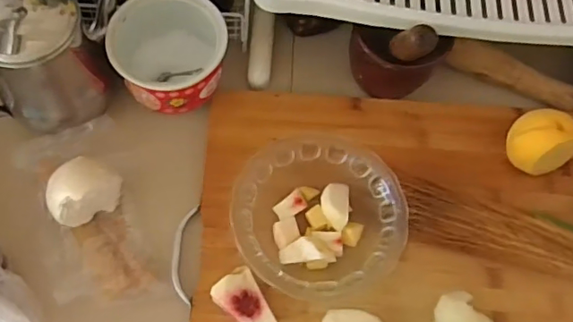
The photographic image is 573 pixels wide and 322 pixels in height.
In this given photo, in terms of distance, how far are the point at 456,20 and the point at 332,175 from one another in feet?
0.678

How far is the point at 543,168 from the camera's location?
1.945ft

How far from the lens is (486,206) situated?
1.851ft

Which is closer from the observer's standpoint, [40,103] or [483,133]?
[40,103]

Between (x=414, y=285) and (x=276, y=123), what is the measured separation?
229 mm

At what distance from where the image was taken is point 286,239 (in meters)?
0.537

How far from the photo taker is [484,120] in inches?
25.16

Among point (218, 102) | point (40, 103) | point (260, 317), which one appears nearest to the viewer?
point (260, 317)

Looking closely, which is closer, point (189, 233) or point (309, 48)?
point (189, 233)

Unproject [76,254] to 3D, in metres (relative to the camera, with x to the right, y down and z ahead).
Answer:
(-0.210, 0.093, 0.525)

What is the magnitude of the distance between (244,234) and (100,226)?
16.1 centimetres

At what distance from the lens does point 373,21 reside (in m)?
0.573

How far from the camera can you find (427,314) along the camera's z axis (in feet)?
1.782

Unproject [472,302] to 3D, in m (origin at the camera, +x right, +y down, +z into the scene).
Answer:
(0.186, 0.143, 0.551)

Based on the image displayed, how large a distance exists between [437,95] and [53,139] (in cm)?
44.0

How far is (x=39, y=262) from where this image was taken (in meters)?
0.529

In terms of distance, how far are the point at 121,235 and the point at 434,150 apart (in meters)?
0.354

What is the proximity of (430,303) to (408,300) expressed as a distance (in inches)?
0.87

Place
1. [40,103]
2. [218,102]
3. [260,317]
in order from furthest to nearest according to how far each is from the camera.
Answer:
[218,102] > [40,103] > [260,317]

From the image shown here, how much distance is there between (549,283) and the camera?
56.5cm

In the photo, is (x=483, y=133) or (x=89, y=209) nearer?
(x=89, y=209)

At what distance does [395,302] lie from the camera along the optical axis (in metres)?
0.541

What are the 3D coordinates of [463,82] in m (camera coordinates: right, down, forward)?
(0.210, -0.093, 0.660)
